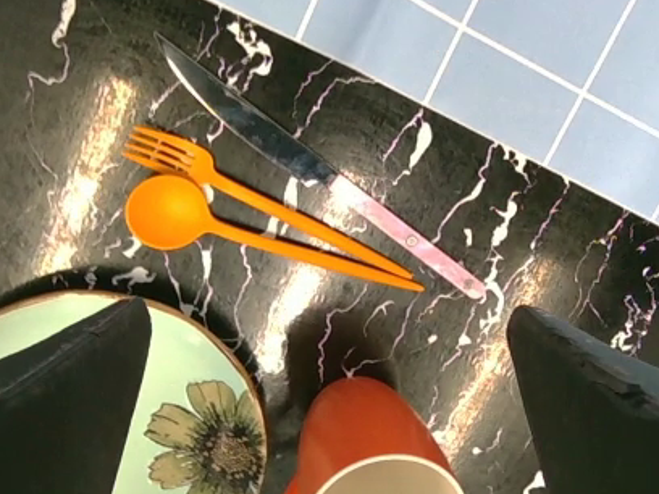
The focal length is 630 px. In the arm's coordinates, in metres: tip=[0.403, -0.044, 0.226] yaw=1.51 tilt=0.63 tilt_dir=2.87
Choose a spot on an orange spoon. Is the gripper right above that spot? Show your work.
Orange spoon: at (168, 215)
Going straight down, the gripper lands at: (277, 178)
Error right in the image ≈ -0.059 m
Error up in the image ≈ -0.019 m
Image right, in the arm's axes = (cos(yaw), sin(yaw)) = (cos(1.51), sin(1.51)) = (0.061, 0.998)
Image up, in the arm's axes = (-sin(yaw), cos(yaw)) = (-0.998, 0.061)
Move = error right * image right + error up * image up = -0.059 * (0.061, 0.998) + (-0.019) * (-0.998, 0.061) = (0.015, -0.060) m
New position = tip + move = (0.403, -0.044) + (0.015, -0.060) = (0.418, -0.104) m
Length of the move = sqrt(0.015^2 + (-0.060)^2) = 0.062 m
Lined up (within 0.02 m)? 0.062 >= 0.02, so no
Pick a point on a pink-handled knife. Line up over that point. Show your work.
Pink-handled knife: at (230, 108)
Going straight down, the gripper lands at: (277, 178)
Error right in the image ≈ -0.025 m
Error up in the image ≈ 0.038 m
Image right, in the arm's axes = (cos(yaw), sin(yaw)) = (cos(1.51), sin(1.51)) = (0.061, 0.998)
Image up, in the arm's axes = (-sin(yaw), cos(yaw)) = (-0.998, 0.061)
Move = error right * image right + error up * image up = -0.025 * (0.061, 0.998) + 0.038 * (-0.998, 0.061) = (-0.039, -0.023) m
New position = tip + move = (0.403, -0.044) + (-0.039, -0.023) = (0.364, -0.067) m
Length of the move = sqrt((-0.039)^2 + (-0.023)^2) = 0.045 m
Lined up to begin with (within 0.02 m)? 0.045 >= 0.02, so no
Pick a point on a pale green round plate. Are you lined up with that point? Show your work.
Pale green round plate: at (191, 472)
Going straight down, the gripper lands at: (277, 178)
Error right in the image ≈ -0.054 m
Error up in the image ≈ -0.182 m
Image right, in the arm's axes = (cos(yaw), sin(yaw)) = (cos(1.51), sin(1.51)) = (0.061, 0.998)
Image up, in the arm's axes = (-sin(yaw), cos(yaw)) = (-0.998, 0.061)
Move = error right * image right + error up * image up = -0.054 * (0.061, 0.998) + (-0.182) * (-0.998, 0.061) = (0.178, -0.065) m
New position = tip + move = (0.403, -0.044) + (0.178, -0.065) = (0.581, -0.109) m
Length of the move = sqrt(0.178^2 + (-0.065)^2) = 0.189 m
Lined up (within 0.02 m)? 0.189 >= 0.02, so no
